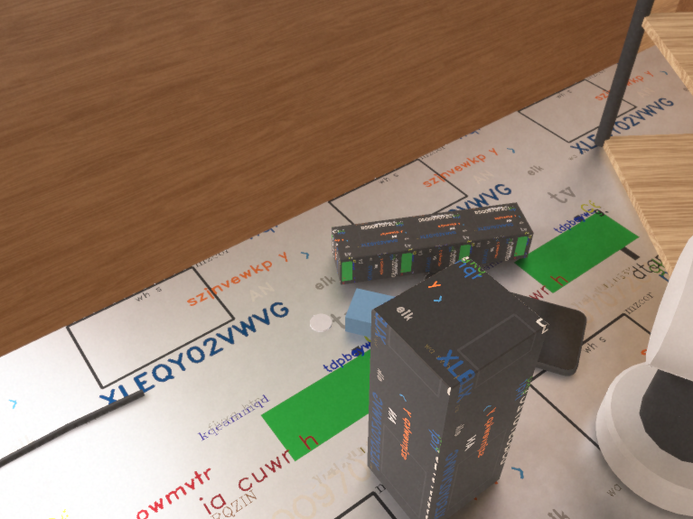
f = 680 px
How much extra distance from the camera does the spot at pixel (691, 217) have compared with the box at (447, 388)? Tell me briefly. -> Just about 366mm.
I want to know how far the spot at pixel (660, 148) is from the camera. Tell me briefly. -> 827mm, roughly.
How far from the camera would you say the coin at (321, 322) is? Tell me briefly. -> About 651mm.
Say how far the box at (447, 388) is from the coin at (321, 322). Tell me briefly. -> Roughly 289mm in a straight line.
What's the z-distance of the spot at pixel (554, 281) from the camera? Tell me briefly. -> Close to 689mm.
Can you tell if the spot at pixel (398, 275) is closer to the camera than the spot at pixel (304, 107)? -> Yes.
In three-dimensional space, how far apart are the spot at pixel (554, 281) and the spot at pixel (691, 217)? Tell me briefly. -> About 183mm.
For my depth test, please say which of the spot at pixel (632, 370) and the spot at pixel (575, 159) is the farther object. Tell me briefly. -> Looks like the spot at pixel (575, 159).
